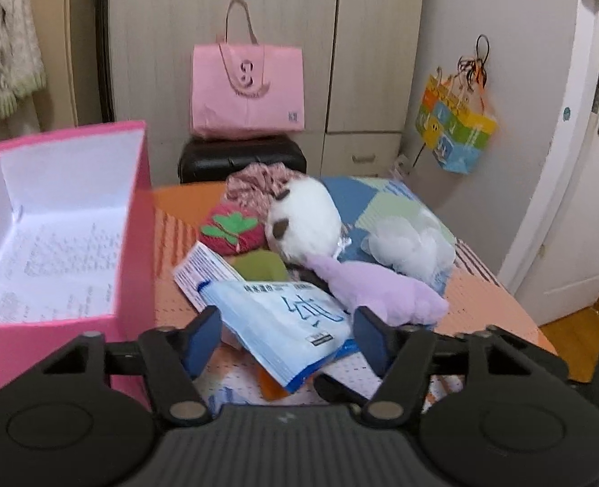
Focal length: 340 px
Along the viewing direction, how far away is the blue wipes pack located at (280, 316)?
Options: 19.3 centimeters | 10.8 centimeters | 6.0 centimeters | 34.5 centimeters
19.3 centimeters
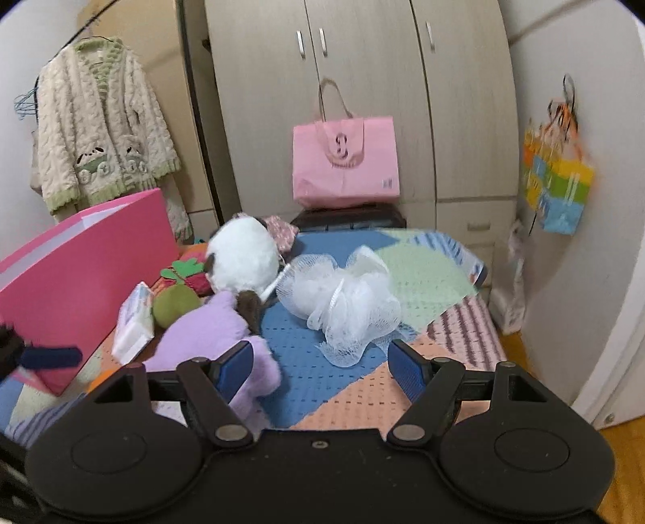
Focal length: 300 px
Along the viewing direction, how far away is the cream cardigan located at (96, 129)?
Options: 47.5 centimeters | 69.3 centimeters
69.3 centimeters
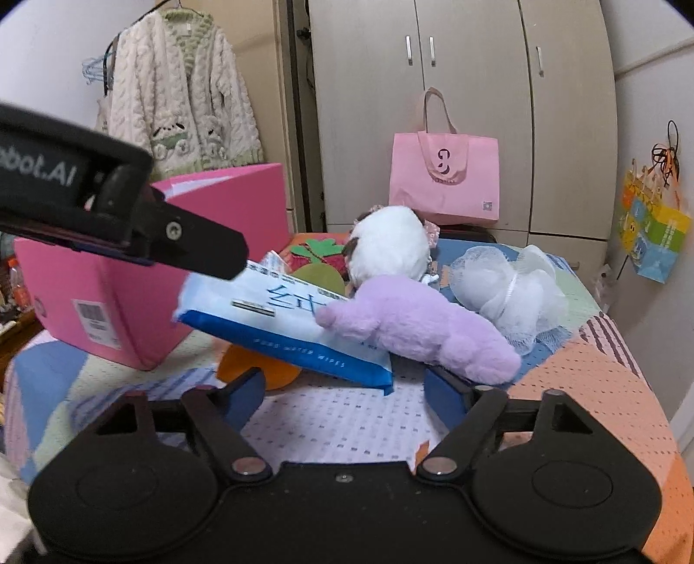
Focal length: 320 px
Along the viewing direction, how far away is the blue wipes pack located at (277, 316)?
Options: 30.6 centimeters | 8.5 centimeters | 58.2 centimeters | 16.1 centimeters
16.1 centimeters
